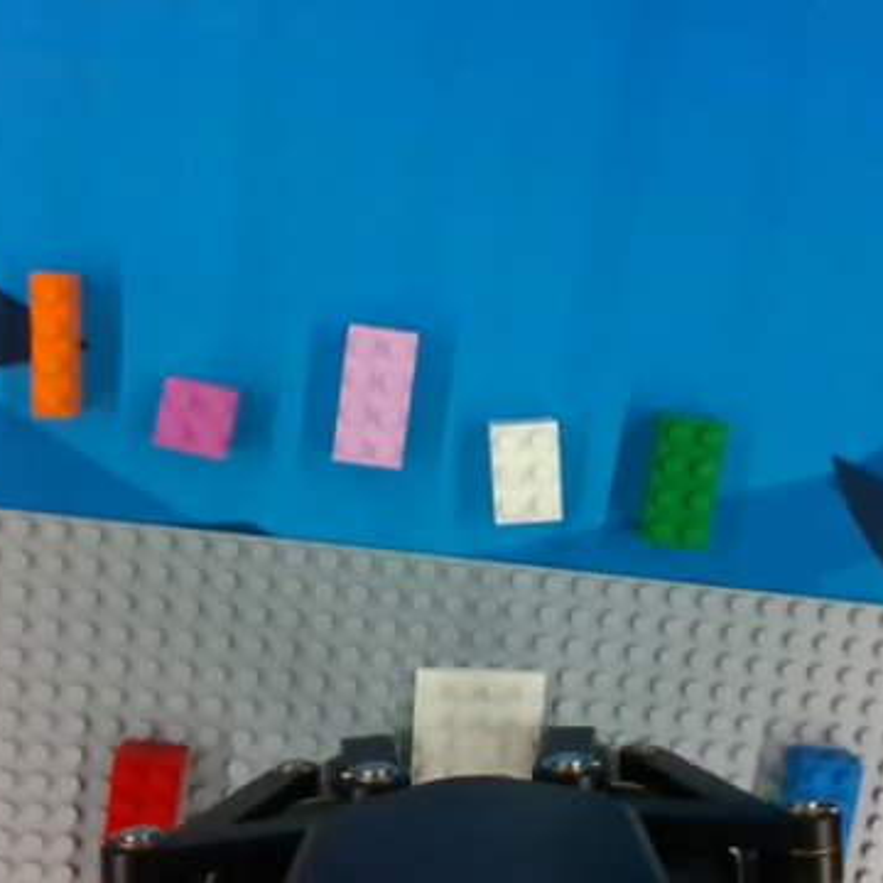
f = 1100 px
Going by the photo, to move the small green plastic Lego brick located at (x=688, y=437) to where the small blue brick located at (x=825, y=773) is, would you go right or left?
right
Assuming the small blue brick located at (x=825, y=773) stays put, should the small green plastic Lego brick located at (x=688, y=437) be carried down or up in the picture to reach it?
down
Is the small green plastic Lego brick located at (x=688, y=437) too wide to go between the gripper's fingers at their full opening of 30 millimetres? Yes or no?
no
